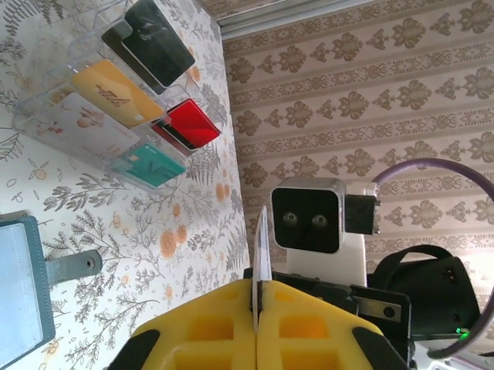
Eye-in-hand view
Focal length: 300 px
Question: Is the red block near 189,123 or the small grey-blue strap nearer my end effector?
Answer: small grey-blue strap

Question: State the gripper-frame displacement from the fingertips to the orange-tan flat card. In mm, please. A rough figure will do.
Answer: 125 left, 29 up and 215 forward

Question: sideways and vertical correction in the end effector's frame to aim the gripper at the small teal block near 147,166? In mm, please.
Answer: 124 left and 62 down

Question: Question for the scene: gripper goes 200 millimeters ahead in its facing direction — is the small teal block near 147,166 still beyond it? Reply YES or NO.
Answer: YES

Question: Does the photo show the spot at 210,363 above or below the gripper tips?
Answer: below

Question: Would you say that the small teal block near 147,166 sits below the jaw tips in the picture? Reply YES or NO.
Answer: NO

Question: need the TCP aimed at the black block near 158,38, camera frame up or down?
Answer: up

